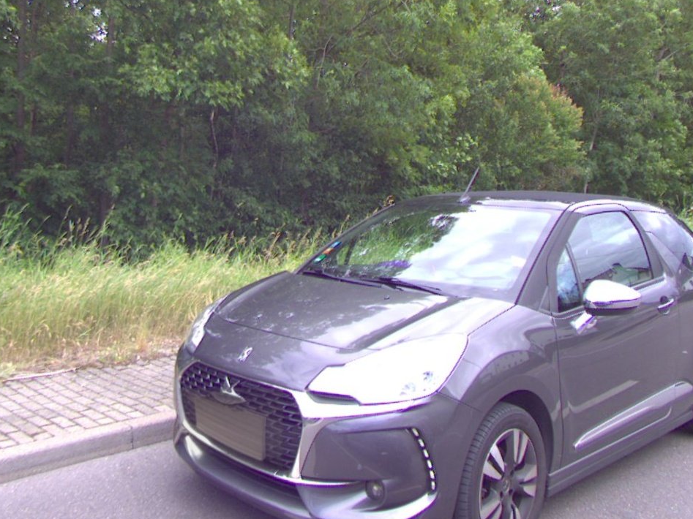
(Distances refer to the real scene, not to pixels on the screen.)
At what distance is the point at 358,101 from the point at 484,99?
399cm

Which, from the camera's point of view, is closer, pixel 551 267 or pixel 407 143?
pixel 551 267

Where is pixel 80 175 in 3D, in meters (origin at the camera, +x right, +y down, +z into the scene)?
(-4.89, -1.47, 12.75)

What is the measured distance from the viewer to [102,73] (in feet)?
39.4

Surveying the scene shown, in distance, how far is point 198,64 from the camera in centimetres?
1159

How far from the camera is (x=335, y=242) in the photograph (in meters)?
4.39

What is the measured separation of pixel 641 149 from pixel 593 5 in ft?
15.8

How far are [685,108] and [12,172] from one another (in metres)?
25.6

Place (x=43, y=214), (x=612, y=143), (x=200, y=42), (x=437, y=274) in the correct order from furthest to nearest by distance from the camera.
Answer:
1. (x=612, y=143)
2. (x=43, y=214)
3. (x=200, y=42)
4. (x=437, y=274)

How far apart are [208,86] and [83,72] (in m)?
2.50

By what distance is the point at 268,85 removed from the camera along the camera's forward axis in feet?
41.3

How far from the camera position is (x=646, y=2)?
22.5m

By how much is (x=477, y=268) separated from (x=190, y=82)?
7.87 m

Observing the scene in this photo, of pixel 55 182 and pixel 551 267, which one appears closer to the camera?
pixel 551 267

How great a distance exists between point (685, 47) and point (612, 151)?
9456mm

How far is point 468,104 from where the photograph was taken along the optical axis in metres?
19.0

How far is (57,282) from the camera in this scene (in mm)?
5765

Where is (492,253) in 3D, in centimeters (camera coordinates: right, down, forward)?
(100, -5, 532)

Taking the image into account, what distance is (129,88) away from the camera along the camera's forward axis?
12.0m

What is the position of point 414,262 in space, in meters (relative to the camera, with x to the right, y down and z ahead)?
(0.40, 0.01, 4.50)

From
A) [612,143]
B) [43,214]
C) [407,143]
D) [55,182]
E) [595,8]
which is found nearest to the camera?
[55,182]

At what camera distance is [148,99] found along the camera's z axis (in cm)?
1178

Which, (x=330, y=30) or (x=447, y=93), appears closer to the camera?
(x=330, y=30)
